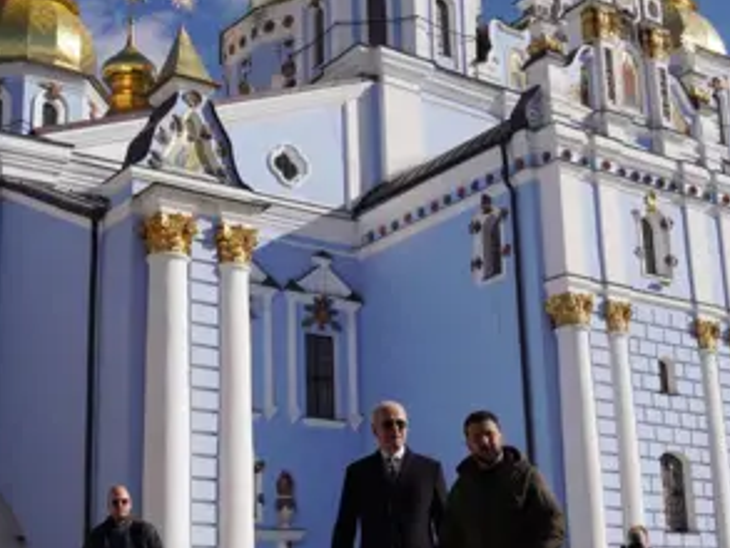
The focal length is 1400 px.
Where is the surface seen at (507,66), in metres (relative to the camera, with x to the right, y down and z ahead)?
(3.04, -4.46, 29.92)

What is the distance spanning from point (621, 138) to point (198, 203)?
7.48 metres

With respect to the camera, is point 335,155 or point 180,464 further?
point 335,155

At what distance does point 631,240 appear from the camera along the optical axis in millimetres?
21344

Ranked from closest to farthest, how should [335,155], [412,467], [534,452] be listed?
[412,467] < [534,452] < [335,155]

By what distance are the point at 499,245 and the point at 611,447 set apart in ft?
11.8

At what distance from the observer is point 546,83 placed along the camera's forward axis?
21.3 meters

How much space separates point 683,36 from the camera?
35182 millimetres

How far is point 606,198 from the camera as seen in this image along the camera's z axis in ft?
69.0

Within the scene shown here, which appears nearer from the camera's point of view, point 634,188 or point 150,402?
point 150,402

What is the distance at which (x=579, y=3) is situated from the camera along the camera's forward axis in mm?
23175

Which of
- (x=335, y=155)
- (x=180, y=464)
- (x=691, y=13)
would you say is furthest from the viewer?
(x=691, y=13)

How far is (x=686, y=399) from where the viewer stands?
21153 mm

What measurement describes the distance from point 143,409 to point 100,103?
57.4 feet

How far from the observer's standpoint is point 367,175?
24.6m

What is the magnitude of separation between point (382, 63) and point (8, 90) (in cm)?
1048

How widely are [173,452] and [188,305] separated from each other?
187cm

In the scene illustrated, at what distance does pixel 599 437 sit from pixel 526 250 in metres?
3.01

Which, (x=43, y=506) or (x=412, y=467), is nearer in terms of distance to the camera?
(x=412, y=467)

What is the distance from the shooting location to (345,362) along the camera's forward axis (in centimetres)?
2285

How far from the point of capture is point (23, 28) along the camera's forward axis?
32.6 meters

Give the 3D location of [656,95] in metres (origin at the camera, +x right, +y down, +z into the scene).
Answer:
(4.85, -2.97, 23.06)

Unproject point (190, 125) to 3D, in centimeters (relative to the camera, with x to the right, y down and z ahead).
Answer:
(-225, -192, 1842)
